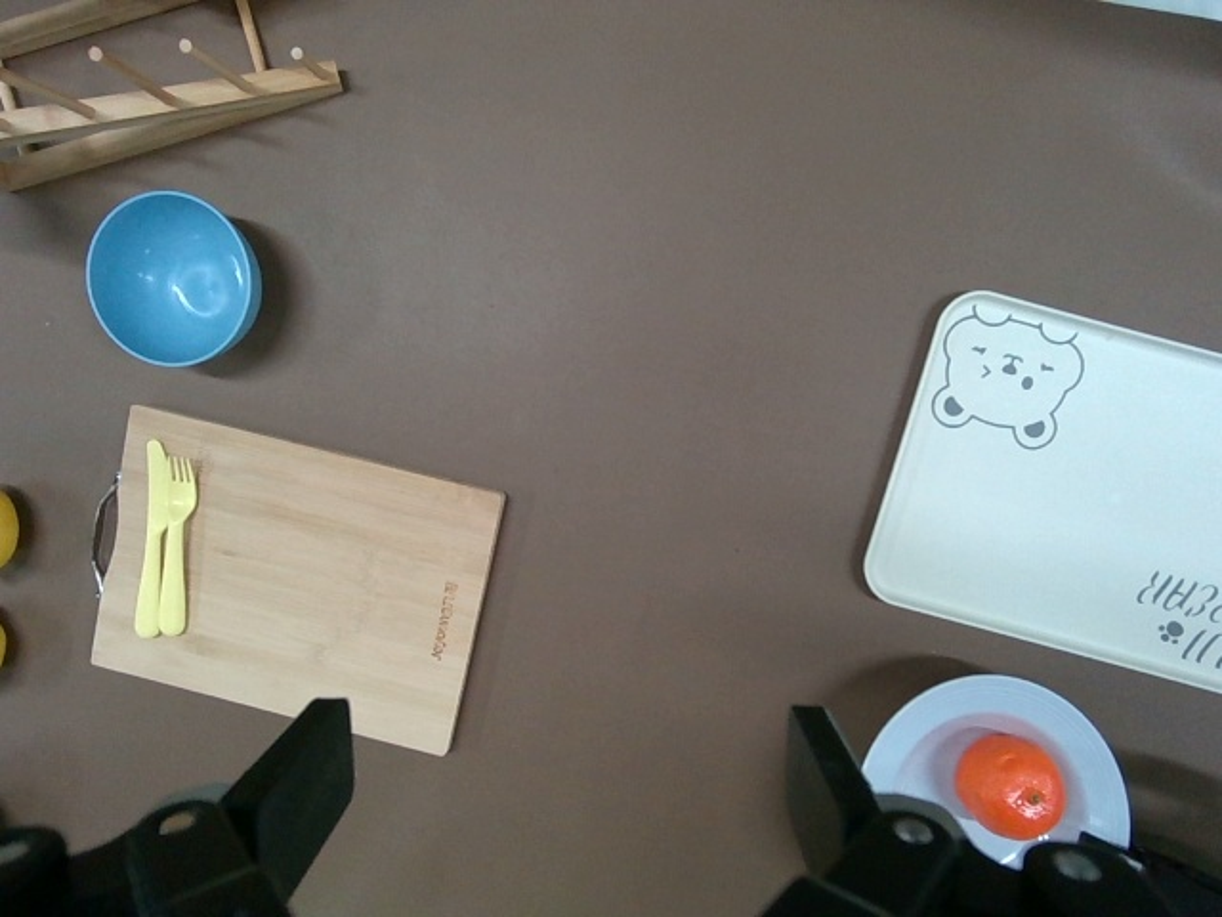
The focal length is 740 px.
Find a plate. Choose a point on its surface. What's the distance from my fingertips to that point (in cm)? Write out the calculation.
Where the fingertips would meet: at (570, 746), depth ≈ 16.4 cm
Plate: at (923, 740), depth ≈ 61.7 cm
Forward = object depth - fingertip depth = 61.7 - 16.4 = 45.3 cm
Right of the fingertips ≈ 26.7 cm
Down from the fingertips ≈ 16.7 cm
Straight-line distance = sqrt(forward^2 + right^2 + down^2) = sqrt(45.3^2 + 26.7^2 + 16.7^2) = 55.2 cm
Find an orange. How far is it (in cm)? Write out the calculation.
Position in the image: (1007, 782)
Edge pixels: (978, 820), (1045, 753)
Span in pixels = sqrt((1045 - 978)^2 + (820 - 753)^2) = 95 px
True span ≈ 7.6 cm
Depth = focal length * true span / span in pixels = 740 * 7.6 / 95 = 59.2 cm
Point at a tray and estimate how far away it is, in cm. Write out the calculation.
Position in the image: (1051, 514)
Edge pixels: (1038, 643), (1122, 330)
Span in pixels = sqrt((1122 - 1038)^2 + (643 - 330)^2) = 324 px
True span ≈ 26.7 cm
Depth = focal length * true span / span in pixels = 740 * 26.7 / 324 = 61.0 cm
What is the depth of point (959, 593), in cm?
61.9
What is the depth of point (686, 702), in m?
0.643
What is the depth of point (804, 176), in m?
0.595
